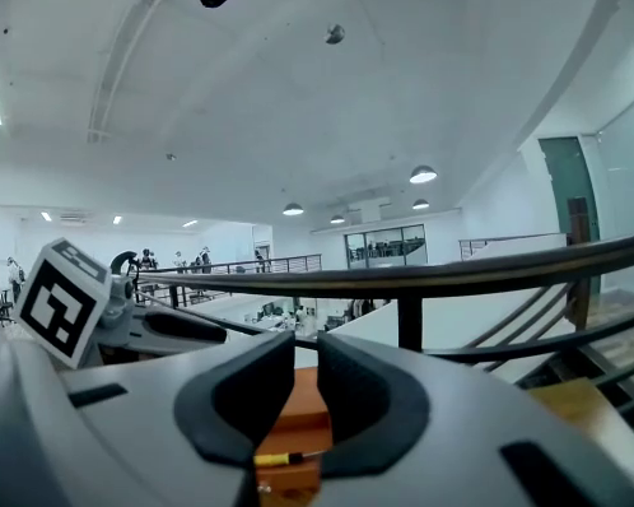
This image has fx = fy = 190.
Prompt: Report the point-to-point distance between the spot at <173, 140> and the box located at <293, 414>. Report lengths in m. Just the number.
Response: 4.07

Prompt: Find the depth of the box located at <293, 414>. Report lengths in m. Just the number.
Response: 0.28

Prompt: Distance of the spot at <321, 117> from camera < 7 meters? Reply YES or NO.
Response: YES

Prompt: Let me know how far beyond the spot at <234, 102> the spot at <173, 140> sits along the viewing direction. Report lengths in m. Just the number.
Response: 0.38

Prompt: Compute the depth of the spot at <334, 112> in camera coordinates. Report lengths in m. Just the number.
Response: 2.66

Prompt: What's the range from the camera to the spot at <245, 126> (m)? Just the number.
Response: 2.74

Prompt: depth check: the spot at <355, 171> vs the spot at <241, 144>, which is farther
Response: spot at <355, 171>

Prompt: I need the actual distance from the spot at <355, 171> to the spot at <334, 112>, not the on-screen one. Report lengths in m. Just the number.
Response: 2.00

